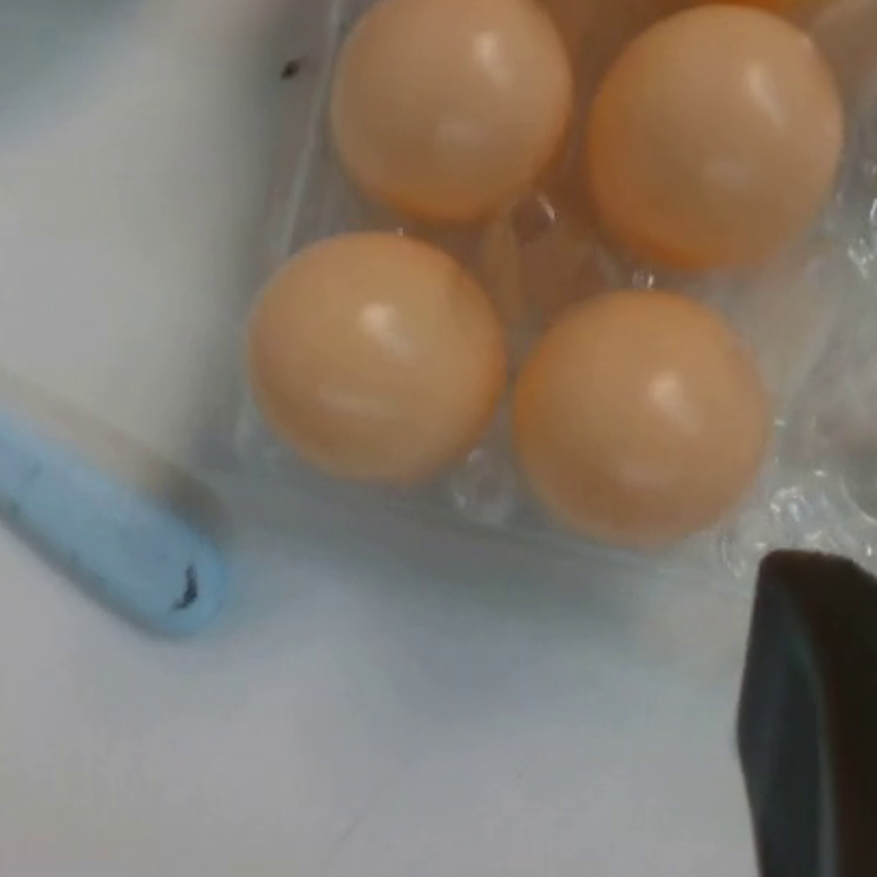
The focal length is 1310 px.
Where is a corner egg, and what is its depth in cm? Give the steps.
Location: (639, 414)
Opposite edges: (514, 417), (769, 417)
Span in pixels = 769 - 514 = 255 px
True span: about 4.3 cm
Depth = focal length * true span / span in pixels = 1310 * 4.3 / 255 = 22.1 cm
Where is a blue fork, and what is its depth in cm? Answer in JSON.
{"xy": [3, 455], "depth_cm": 31.4}
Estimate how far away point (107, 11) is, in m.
0.319
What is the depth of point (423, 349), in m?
0.232
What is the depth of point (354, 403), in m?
0.232
